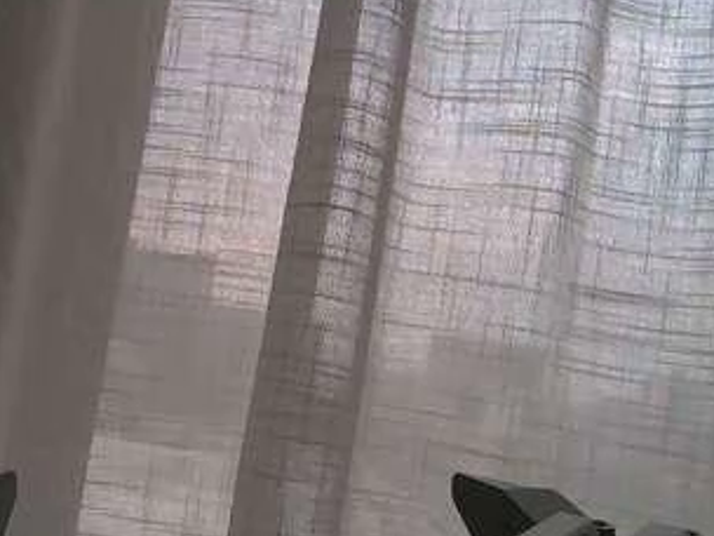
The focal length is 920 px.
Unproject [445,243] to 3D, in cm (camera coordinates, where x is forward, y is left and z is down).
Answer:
(48.0, -4.2, -1.2)

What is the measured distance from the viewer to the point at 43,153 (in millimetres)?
440

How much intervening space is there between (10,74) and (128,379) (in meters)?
0.165

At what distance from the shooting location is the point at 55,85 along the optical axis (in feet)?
1.465

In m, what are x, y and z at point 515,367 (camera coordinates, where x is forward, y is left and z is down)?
(0.467, -0.075, 0.049)

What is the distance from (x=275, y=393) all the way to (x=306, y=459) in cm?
3.3

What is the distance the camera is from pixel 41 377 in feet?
1.402

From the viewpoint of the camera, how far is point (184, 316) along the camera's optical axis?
458 mm

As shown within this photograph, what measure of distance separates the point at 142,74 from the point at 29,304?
133 millimetres

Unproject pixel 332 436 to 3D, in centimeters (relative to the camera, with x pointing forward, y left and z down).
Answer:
(41.9, 1.2, 7.6)

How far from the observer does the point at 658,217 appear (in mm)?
490

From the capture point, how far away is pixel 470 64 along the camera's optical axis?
0.499m

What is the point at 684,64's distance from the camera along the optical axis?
509mm

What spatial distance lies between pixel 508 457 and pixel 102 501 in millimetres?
197

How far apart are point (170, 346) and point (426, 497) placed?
5.63 inches

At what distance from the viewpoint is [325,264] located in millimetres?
422

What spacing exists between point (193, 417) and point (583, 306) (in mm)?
199

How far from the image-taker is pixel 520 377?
1.531 feet
